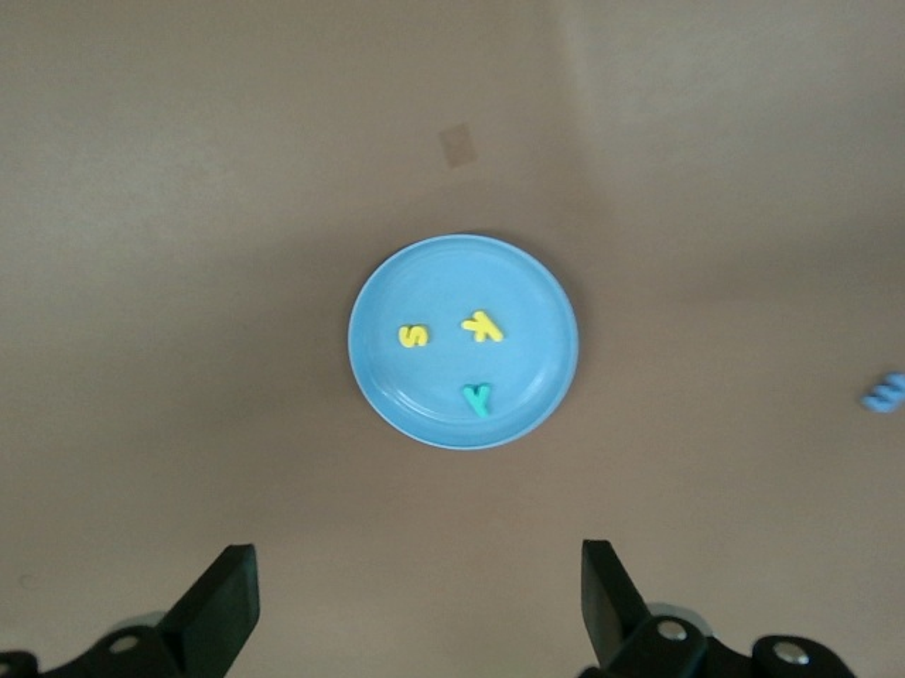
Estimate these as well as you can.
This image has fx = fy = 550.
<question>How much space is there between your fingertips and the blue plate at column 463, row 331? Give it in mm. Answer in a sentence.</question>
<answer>The straight-line distance between the gripper tips and the blue plate at column 463, row 331 is 332 millimetres.</answer>
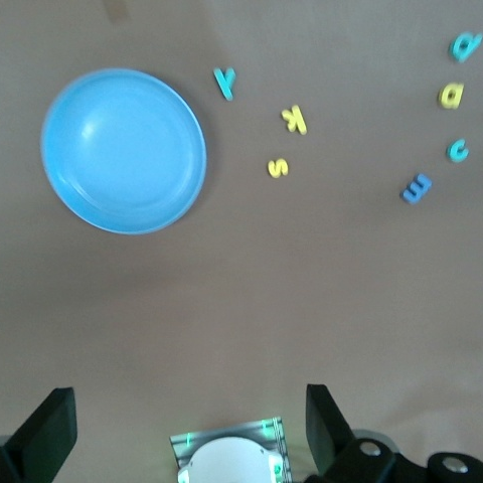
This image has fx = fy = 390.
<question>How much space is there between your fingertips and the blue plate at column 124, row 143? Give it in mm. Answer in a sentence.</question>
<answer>The straight-line distance between the gripper tips and the blue plate at column 124, row 143 is 391 millimetres.</answer>
